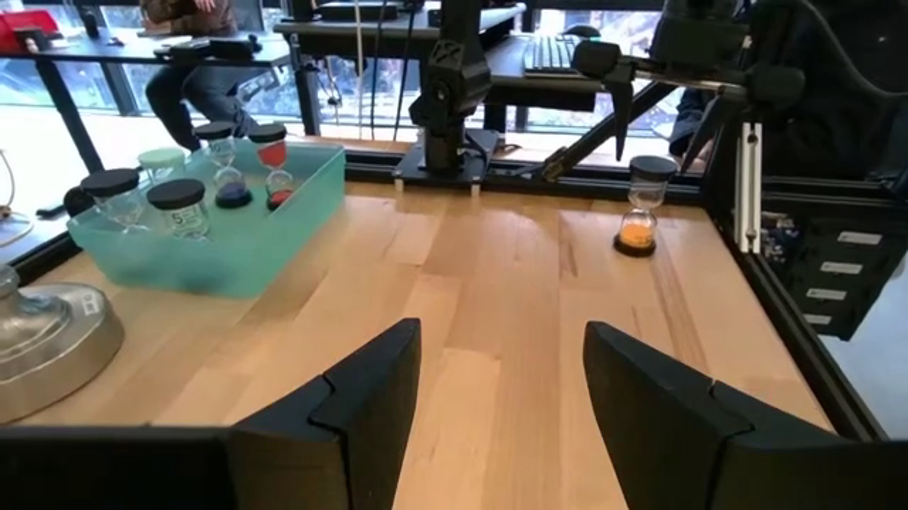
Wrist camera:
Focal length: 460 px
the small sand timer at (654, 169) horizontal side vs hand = Right
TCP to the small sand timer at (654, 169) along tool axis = 362 millimetres
